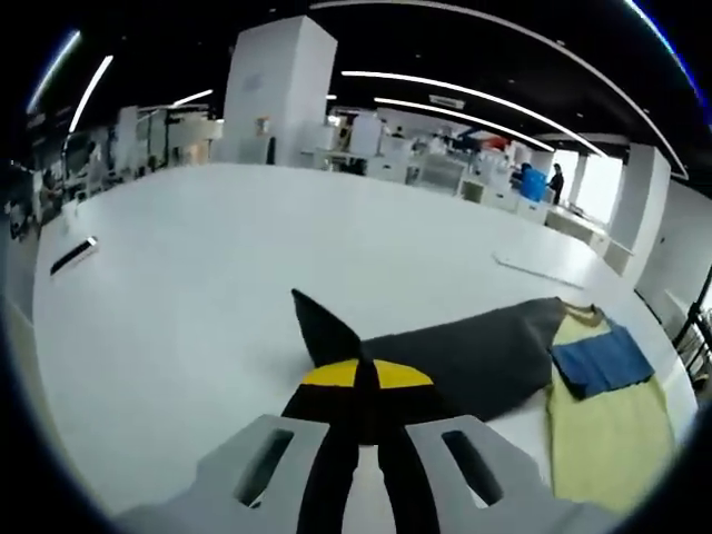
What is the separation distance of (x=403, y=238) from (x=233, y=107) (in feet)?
9.641

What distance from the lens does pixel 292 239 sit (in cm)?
38.6

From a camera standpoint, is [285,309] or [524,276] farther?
[524,276]

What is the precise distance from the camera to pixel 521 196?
203.6cm

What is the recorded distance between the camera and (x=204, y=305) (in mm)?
217

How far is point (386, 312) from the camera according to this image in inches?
10.31

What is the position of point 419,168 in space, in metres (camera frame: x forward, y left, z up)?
(2.094, -0.521, 0.881)

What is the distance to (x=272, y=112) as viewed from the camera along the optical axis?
6.768 ft

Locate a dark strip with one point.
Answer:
(72, 256)

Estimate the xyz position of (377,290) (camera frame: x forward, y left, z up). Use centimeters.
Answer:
(29.6, -1.6, -3.8)

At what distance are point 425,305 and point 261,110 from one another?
276.2 cm

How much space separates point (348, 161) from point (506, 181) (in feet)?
5.615

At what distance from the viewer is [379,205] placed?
643mm

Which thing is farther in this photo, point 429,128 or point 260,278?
point 429,128

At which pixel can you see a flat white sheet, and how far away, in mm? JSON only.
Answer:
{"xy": [545, 261], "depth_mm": 481}

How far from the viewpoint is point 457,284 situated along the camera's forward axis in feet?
1.099

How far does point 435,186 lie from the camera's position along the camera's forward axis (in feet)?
6.927

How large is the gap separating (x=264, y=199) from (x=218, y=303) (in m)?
0.415

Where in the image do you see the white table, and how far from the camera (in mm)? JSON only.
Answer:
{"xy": [223, 278], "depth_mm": 264}

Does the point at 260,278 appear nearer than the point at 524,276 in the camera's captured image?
Yes
